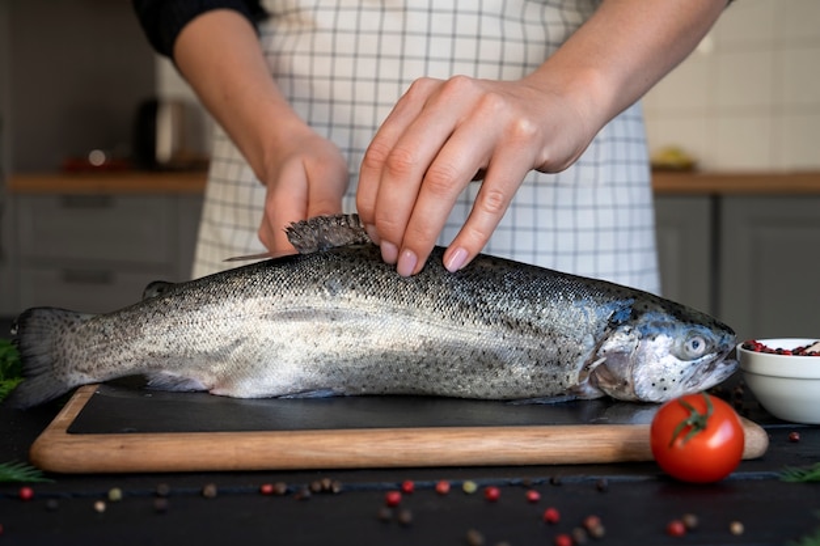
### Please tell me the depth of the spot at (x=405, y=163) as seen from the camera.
Estimated at 93.6 cm.

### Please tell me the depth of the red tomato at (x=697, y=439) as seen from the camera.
Estimated at 85.5 cm.

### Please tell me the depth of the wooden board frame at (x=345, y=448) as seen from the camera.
Estimated at 89.6 cm.

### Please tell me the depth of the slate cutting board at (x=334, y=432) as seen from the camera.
Estimated at 90.6 cm.

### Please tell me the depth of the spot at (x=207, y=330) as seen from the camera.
Estimated at 103.6 cm.

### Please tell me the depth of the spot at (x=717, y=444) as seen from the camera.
Estimated at 85.9 cm.

